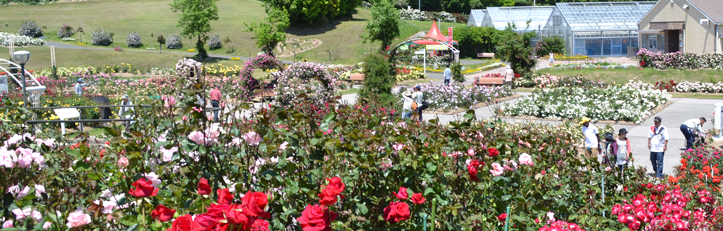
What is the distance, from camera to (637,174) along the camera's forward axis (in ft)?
17.9

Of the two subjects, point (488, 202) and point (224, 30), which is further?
point (224, 30)

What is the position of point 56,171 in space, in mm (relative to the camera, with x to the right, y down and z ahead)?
(-1712, 314, 3554)

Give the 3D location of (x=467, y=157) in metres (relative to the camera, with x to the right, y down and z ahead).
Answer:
(0.64, 0.25, 3.66)

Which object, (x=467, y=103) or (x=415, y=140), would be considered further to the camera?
(x=467, y=103)

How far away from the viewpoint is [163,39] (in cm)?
4474

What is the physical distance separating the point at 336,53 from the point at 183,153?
43.9 m

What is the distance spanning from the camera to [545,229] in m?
3.14

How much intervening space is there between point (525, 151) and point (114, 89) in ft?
71.0

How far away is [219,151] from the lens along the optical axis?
3.13 meters

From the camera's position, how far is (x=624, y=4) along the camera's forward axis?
43.6m

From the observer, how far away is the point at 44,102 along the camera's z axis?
52.9 feet

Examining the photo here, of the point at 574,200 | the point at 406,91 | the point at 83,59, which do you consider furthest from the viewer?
the point at 83,59

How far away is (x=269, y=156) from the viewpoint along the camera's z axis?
3.05 metres

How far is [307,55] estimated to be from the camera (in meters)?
46.6

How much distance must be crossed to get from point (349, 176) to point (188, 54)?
4155cm

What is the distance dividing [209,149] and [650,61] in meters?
28.7

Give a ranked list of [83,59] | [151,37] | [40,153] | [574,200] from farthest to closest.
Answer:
[151,37] → [83,59] → [574,200] → [40,153]

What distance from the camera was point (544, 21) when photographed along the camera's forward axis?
49536mm

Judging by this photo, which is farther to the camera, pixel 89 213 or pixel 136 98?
pixel 136 98

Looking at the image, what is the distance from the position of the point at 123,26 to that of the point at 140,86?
31.8m

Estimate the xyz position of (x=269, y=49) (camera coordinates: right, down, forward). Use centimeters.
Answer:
(-614, -443, 4137)

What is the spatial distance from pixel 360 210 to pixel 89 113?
14.4 meters
